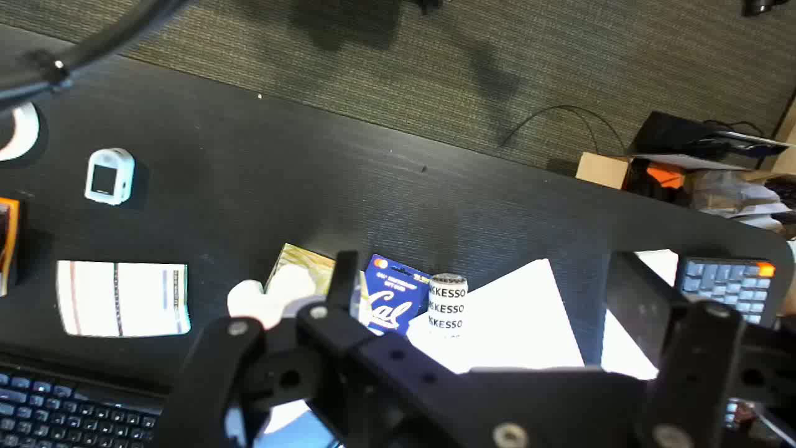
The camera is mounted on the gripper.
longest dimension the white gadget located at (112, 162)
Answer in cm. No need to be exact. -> around 6 centimetres
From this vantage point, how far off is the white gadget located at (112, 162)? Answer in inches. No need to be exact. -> 20 inches, roughly.
